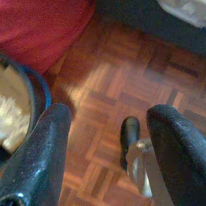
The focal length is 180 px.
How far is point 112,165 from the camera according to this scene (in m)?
0.646

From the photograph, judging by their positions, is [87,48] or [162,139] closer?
[162,139]

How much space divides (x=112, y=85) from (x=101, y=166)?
308 mm

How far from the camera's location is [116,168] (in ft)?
2.117

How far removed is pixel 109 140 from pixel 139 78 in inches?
10.18

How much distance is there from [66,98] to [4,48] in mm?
294

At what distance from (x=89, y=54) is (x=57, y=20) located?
0.203 meters

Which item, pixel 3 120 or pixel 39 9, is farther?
pixel 3 120

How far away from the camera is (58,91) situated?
645mm

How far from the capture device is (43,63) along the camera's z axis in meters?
0.547

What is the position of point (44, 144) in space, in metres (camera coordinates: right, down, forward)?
(-0.021, 0.015, 0.061)

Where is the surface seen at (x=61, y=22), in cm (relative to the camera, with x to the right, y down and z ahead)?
(-12.1, -23.1, 48.6)

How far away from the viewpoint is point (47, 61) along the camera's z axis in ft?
1.816

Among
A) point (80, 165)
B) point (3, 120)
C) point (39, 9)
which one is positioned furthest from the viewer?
point (80, 165)

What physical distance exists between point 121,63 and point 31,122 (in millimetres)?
429

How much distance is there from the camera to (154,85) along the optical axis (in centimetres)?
65.7

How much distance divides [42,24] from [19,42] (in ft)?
0.244

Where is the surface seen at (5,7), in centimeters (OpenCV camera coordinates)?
(-18.7, -18.4, 31.9)

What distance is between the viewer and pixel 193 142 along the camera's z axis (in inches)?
2.51

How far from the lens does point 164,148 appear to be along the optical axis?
0.268 ft

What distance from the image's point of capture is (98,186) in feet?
2.110

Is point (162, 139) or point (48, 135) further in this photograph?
point (162, 139)

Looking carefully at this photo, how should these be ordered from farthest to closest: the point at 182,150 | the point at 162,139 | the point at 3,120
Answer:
the point at 3,120
the point at 162,139
the point at 182,150
